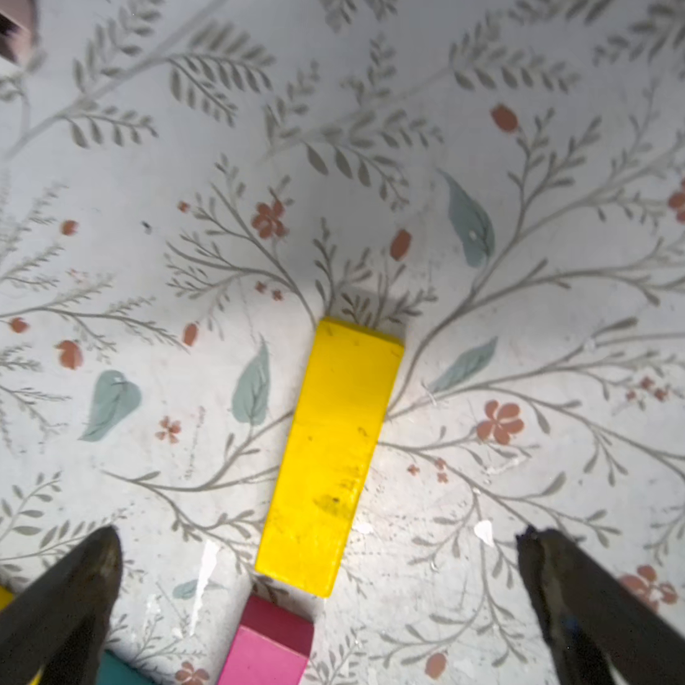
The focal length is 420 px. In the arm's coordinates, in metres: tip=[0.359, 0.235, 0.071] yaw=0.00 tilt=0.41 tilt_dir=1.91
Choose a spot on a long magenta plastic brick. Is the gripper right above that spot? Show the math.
Long magenta plastic brick: pixel (272, 640)
Where the gripper would land: (357, 463)
Offset right in the picture: about -0.031 m
Offset up in the picture: about -0.065 m
Picture right, in the arm's axes = (cos(yaw), sin(yaw)) = (cos(0.00), sin(0.00)) = (1.000, 0.000)
Picture up, in the arm's axes = (-sin(yaw), cos(yaw)) = (0.000, 1.000)
Move = offset right * picture right + offset up * picture up = -0.031 * (1.000, 0.000) + (-0.065) * (0.000, 1.000) = (-0.031, -0.065) m
Target = tip + move = (0.359, 0.235) + (-0.031, -0.065) = (0.328, 0.170) m
Length of the move = sqrt((-0.031)^2 + (-0.065)^2) = 0.072 m
Lined up (within 0.02 m)? 0.072 >= 0.02, so no
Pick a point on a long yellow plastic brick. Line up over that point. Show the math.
Long yellow plastic brick: pixel (355, 358)
Where the gripper would land: (357, 463)
Offset right in the picture: about -0.001 m
Offset up in the picture: about 0.034 m
Picture right, in the arm's axes = (cos(yaw), sin(yaw)) = (cos(0.00), sin(0.00)) = (1.000, 0.000)
Picture up, in the arm's axes = (-sin(yaw), cos(yaw)) = (0.000, 1.000)
Move = offset right * picture right + offset up * picture up = -0.001 * (1.000, 0.000) + 0.034 * (0.000, 1.000) = (-0.001, 0.034) m
Target = tip + move = (0.359, 0.235) + (-0.001, 0.034) = (0.358, 0.269) m
Length of the move = sqrt((-0.001)^2 + 0.034^2) = 0.034 m
Lined up to begin with (within 0.02 m)? 0.034 >= 0.02, so no
